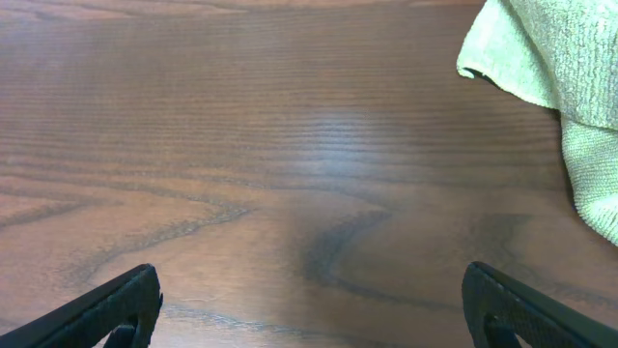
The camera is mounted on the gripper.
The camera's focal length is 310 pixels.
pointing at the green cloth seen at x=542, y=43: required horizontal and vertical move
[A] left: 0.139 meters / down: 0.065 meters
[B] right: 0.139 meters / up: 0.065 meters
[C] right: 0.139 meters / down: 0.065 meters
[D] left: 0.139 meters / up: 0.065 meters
B
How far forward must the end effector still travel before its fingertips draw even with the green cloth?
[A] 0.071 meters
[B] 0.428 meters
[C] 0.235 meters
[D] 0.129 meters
D
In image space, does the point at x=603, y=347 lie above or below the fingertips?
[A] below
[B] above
A
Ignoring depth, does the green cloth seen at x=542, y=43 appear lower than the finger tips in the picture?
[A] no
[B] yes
A
